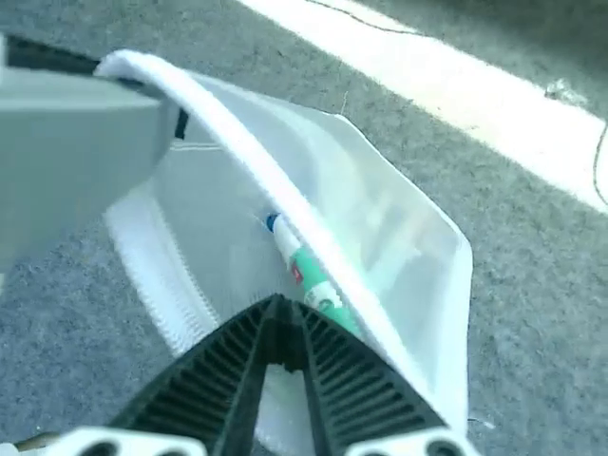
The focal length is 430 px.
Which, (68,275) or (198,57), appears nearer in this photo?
(68,275)

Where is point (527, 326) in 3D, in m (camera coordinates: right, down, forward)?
(0.124, 0.057, 0.252)

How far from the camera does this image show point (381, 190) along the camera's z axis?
0.926 ft

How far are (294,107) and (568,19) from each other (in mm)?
220

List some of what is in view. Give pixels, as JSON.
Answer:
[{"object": "green-and-white pen", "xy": [309, 275]}]

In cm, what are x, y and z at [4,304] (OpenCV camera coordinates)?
(-20.6, 5.0, 28.4)

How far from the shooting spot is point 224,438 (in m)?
0.078

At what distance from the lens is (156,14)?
361mm

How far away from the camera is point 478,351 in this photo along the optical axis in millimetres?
250

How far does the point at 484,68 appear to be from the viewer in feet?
1.036

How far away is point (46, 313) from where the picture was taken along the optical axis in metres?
0.279

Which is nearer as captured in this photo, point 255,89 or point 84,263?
point 84,263

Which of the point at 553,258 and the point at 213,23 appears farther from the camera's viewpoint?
the point at 213,23

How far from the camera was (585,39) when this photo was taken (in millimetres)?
318

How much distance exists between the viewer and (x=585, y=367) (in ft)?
0.794

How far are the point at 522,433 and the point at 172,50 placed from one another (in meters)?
0.359

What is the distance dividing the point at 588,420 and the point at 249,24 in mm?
357

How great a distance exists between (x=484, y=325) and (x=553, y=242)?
7.0cm
